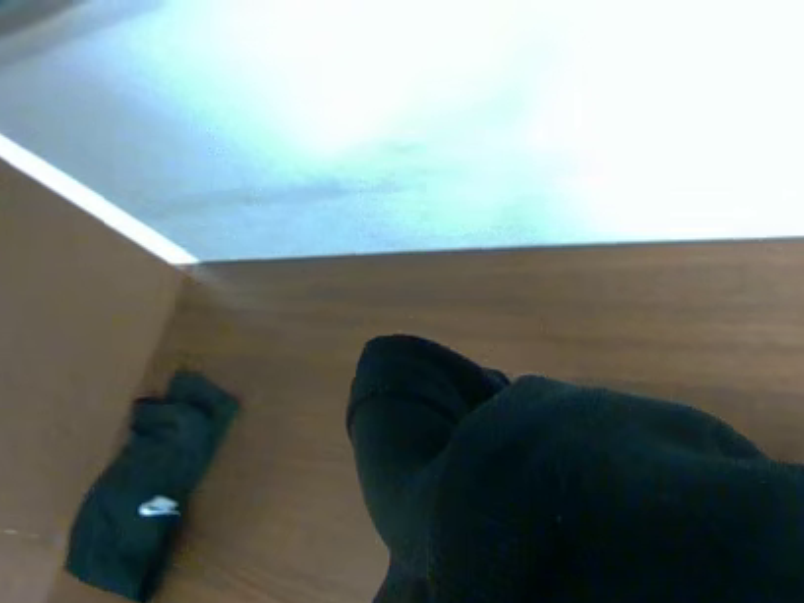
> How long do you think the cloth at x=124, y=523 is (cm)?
That's around 27.8 cm.
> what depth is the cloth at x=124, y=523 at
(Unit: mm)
760 mm or so.
